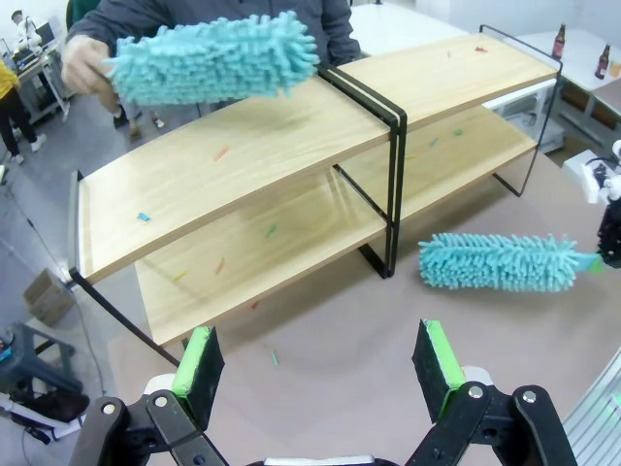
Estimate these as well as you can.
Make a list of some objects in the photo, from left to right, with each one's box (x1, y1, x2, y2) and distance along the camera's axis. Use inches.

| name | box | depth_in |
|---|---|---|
| gray plastic stool | [0, 322, 82, 396] | 45.7 |
| cardboard box | [23, 269, 75, 326] | 61.7 |
| brown glass bottle | [552, 24, 566, 59] | 50.4 |
| green paper scrap | [588, 256, 605, 275] | 17.2 |

